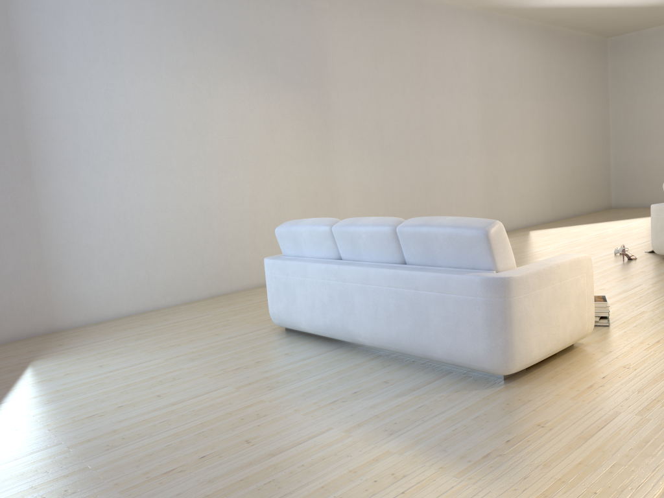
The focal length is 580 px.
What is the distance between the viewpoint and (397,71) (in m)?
7.83

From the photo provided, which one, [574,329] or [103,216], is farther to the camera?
[103,216]

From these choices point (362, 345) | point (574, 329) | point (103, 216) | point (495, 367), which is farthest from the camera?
point (103, 216)

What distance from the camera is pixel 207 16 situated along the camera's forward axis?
591 cm

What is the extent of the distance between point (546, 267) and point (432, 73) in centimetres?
593

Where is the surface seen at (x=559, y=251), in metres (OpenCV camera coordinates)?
(2.83, 0.03, 7.17)

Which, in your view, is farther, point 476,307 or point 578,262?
point 578,262

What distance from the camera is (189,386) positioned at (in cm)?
333

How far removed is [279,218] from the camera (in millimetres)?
6609

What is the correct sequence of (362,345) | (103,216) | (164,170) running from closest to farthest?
1. (362,345)
2. (103,216)
3. (164,170)

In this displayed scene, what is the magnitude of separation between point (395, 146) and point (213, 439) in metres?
5.91

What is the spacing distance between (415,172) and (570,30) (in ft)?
17.7

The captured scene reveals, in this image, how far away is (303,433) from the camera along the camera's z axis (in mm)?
2581

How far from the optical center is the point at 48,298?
499 centimetres

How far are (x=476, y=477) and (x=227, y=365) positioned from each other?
1.99 metres

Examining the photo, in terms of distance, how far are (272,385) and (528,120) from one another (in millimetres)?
8431

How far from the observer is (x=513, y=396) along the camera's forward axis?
2.80 metres

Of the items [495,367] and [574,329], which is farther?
[574,329]

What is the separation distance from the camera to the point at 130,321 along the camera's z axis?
206 inches

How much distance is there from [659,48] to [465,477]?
12091 millimetres

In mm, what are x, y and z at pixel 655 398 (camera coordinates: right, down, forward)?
(1481, 685, 2636)

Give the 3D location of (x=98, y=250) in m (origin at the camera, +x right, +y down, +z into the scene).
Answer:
(-2.13, 0.01, 5.26)

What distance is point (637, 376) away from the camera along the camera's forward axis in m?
2.92
